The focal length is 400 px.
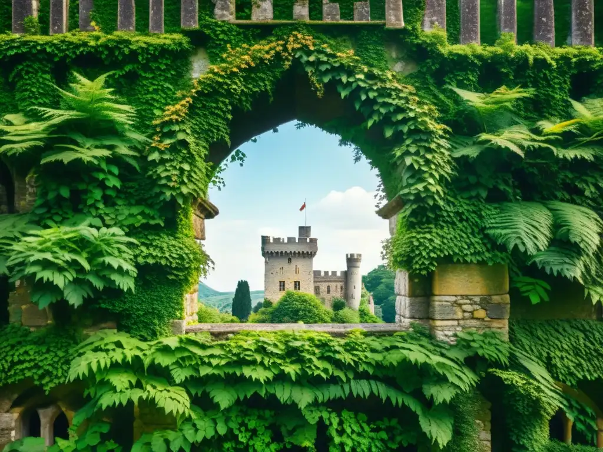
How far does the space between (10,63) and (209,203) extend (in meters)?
3.56

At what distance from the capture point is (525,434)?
531 cm

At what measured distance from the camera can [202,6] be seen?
628cm

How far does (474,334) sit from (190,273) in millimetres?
4046

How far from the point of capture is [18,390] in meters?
5.45

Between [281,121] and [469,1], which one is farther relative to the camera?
[281,121]

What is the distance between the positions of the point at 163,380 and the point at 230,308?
27333 mm

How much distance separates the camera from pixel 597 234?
5363 mm

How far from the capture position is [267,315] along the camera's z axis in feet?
85.1

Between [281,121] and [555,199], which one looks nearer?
[555,199]

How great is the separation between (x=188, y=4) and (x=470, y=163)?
16.1 feet

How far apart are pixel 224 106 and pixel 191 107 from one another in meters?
0.48

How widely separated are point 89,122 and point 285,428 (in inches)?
186

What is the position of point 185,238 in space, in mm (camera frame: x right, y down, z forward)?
(-1677, 174, 5750)

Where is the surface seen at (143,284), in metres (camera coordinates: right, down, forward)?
(-2.21, 0.82, 5.57)

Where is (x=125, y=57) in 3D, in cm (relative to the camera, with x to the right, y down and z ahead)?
(-266, -254, 602)

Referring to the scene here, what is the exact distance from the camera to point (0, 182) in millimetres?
6504

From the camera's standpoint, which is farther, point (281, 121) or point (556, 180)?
point (281, 121)

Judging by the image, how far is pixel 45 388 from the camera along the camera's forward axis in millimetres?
5105

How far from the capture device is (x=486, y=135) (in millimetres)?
5348

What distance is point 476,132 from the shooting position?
6094 mm
